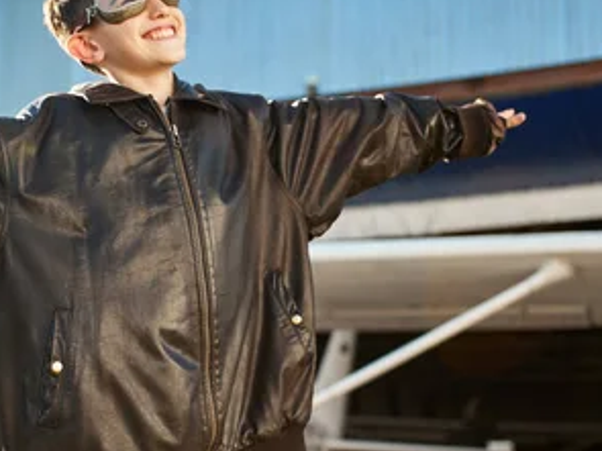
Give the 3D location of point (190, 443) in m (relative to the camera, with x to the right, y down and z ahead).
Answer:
(-0.16, 0.32, 1.45)

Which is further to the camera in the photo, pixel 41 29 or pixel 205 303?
pixel 41 29

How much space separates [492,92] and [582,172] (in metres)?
1.27

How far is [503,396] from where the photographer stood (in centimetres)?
1834

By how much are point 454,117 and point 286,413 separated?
0.64 meters

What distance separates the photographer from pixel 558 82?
283 inches

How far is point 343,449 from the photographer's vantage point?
833 centimetres

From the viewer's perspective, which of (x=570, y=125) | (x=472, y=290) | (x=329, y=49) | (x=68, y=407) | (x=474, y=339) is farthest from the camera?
(x=474, y=339)

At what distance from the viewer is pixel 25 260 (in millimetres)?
1464

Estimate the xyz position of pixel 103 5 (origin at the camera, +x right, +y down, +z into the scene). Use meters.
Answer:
(-0.35, -0.39, 1.70)

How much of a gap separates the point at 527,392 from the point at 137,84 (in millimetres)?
17465

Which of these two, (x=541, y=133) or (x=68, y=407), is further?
(x=541, y=133)

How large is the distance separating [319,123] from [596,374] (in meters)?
16.0

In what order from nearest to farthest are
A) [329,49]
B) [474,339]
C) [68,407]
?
[68,407] → [329,49] → [474,339]

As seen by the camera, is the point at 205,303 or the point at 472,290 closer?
the point at 205,303

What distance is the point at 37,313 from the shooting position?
143cm

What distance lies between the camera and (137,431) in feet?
4.69

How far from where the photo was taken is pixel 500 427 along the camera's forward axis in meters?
16.2

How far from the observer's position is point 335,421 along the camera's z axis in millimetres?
8617

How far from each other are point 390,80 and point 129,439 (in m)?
8.00

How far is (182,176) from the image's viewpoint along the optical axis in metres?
1.55

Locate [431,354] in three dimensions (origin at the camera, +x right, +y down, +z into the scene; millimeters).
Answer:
(2162, 2138, 16696)

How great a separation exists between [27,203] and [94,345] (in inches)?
9.8
